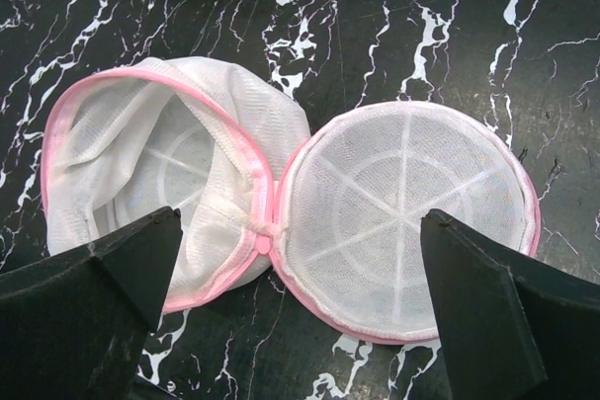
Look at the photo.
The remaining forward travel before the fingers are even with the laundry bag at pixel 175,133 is 15 centimetres.
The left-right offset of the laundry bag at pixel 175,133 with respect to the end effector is 10 centimetres left.
